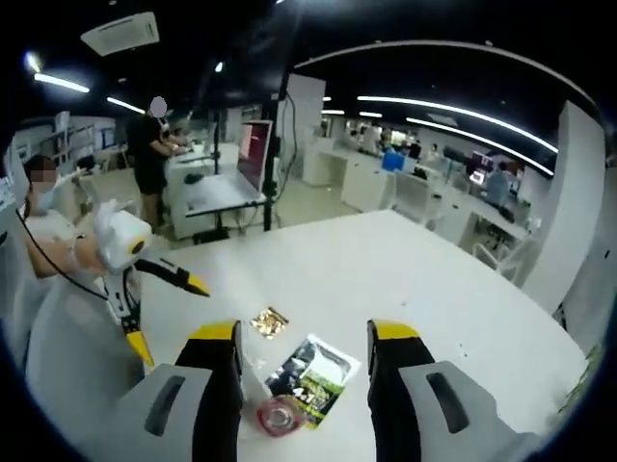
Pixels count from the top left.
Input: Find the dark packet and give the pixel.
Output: column 313, row 377
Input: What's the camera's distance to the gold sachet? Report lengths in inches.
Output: 15.6 inches
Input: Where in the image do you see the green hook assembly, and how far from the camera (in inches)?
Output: There isn't a green hook assembly in this view.
